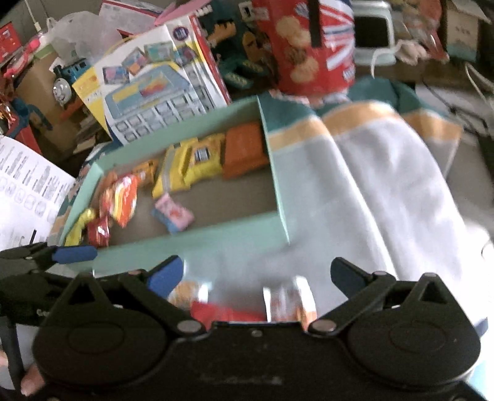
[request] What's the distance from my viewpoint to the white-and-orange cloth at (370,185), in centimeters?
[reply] 26.6 centimeters
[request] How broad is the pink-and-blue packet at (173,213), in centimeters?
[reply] 3.7 centimeters
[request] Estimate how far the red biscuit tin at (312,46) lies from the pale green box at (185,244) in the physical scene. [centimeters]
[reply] 36.5 centimeters
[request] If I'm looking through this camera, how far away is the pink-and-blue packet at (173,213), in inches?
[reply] 11.9 inches
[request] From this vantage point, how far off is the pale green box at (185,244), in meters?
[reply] 0.239 meters
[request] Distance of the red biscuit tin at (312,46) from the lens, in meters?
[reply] 0.317 meters
